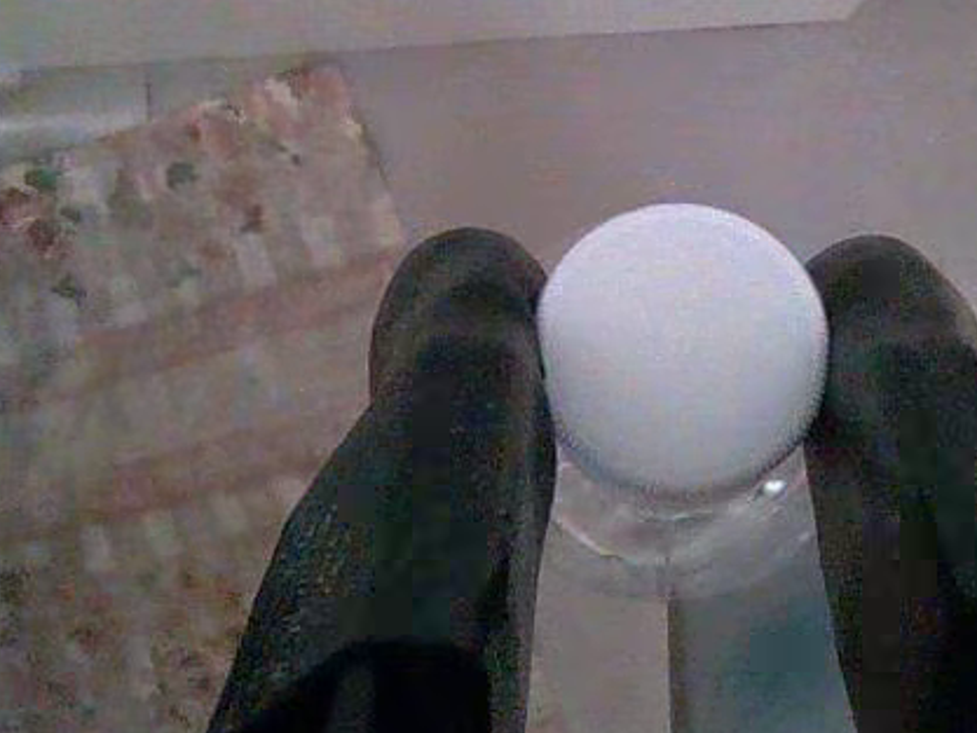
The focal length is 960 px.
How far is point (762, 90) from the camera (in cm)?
60.8
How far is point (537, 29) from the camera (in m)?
0.586
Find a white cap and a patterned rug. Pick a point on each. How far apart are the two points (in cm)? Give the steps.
White cap: pixel (680, 317), depth ≈ 8.4 cm
Patterned rug: pixel (148, 296), depth ≈ 66.4 cm
Offset in the image plane ≈ 32.7 cm
Depth offset = 66.4 - 8.4 = 58.0 cm
Distance = √(offset in the image plane² + depth offset²) = √(32.7² + 58.0²) = 66.6 cm
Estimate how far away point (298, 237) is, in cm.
65.1
